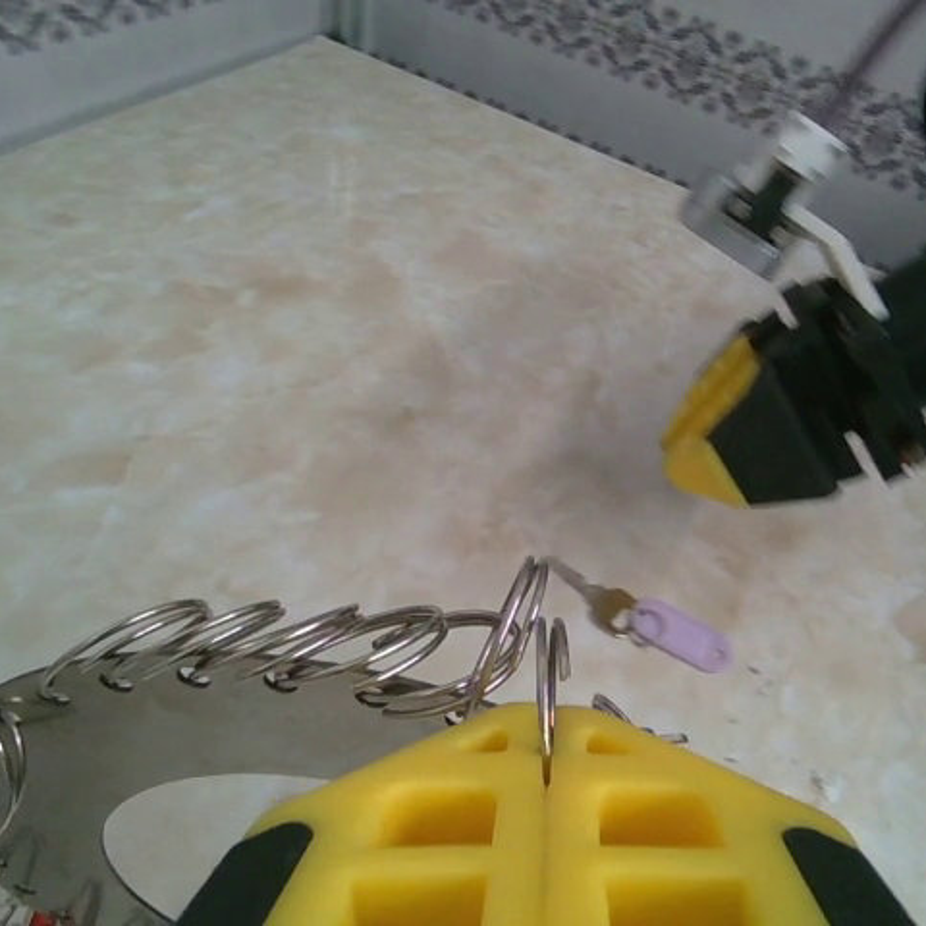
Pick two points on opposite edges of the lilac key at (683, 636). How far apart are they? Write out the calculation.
Actual size ≈ 5.0 cm
Opposite edges: (629, 613), (730, 657)
Size in the image = √((730 − 629)² + (657 − 613)²) = 110 px
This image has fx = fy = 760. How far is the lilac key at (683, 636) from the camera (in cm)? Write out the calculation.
Depth = focal length × actual size ÷ size in the image = 760 × 5.0 ÷ 110 = 34.5 cm
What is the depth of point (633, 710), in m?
0.321
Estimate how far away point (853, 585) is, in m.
0.391
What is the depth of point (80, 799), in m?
0.131
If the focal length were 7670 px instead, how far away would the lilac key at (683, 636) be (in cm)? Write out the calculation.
Depth = focal length × actual size ÷ size in the image = 7670 × 5.0 ÷ 110 = 348.6 cm
